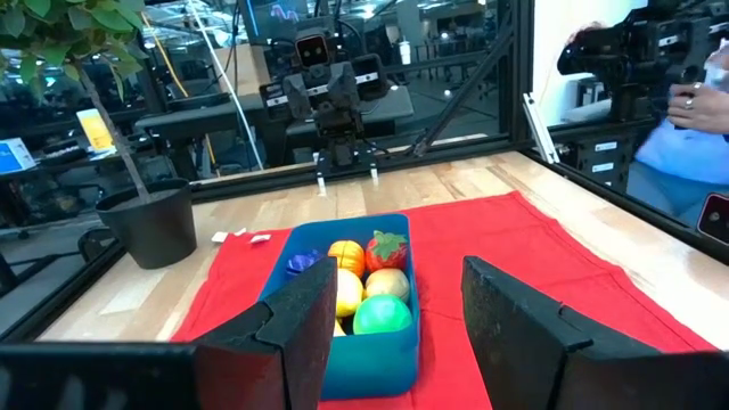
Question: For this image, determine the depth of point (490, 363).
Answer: The camera is 85 millimetres from point (490, 363).

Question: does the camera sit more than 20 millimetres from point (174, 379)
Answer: yes

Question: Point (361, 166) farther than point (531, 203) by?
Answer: The gap is 221 millimetres.

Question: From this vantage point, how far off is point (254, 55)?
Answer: The camera is 1126 millimetres from point (254, 55).

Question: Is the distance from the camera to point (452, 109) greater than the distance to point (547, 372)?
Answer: yes

